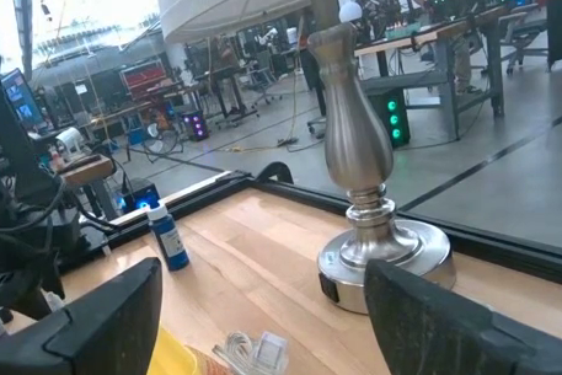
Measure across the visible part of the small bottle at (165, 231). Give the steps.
Real span ≈ 9.5 cm
Edge pixels: (156, 207), (179, 268)
Span in pixels = sqrt((179 - 156)^2 + (268 - 207)^2) = 65 px
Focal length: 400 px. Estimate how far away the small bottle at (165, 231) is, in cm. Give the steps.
Distance = focal length * real span / span in pixels = 400 * 9.5 / 65 = 58.5 cm
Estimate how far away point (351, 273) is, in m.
0.389
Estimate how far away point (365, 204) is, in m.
0.386
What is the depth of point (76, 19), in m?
3.865
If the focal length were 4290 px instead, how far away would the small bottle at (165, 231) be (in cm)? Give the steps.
Distance = focal length * real span / span in pixels = 4290 * 9.5 / 65 = 627.0 cm
